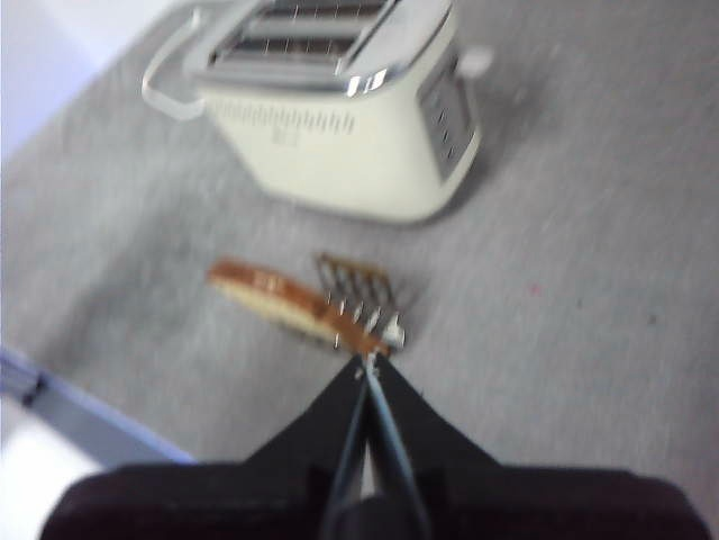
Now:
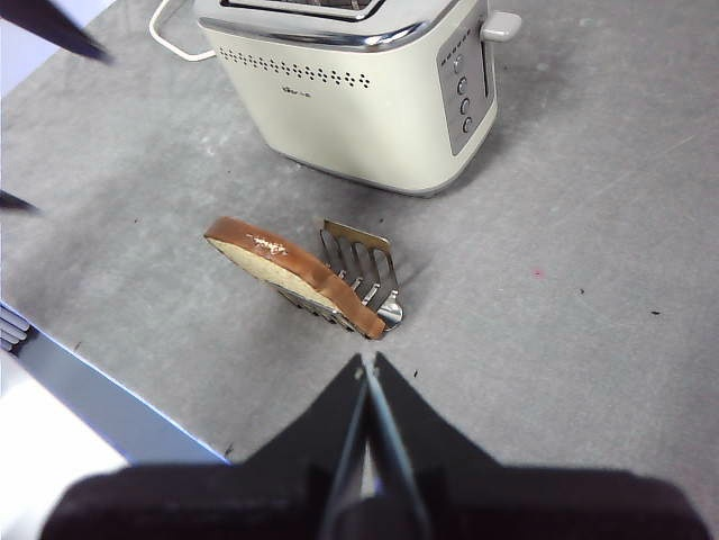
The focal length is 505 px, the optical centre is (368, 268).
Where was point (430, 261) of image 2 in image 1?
[428, 286]
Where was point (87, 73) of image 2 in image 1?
[83, 132]
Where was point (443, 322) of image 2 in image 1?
[445, 344]
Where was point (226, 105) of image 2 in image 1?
[220, 152]
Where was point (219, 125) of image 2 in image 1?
[215, 171]
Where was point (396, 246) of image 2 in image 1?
[393, 274]
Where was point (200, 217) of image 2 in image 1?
[201, 260]
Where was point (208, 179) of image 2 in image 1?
[207, 223]
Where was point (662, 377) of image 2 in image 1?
[665, 382]
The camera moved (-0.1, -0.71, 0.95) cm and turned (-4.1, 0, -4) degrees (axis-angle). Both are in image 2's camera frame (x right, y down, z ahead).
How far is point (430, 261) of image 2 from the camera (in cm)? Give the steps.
In image 1: (428, 286)
Lens distortion: small
Without the rotation = (428, 286) rotated by (4.1, 0, 4) degrees = (428, 254)
Shift in y = 254 - 261 = -7 px, too small to triangulate
Depth by eye ≈ 45.7 cm
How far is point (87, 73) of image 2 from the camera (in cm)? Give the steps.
In image 1: (83, 132)
Lens distortion: small
Without the rotation = (83, 132) rotated by (4.1, 0, 4) degrees = (88, 72)
Shift in x = 88 - 87 = 1 px, too small to triangulate
Depth by eye ≈ 81.3 cm
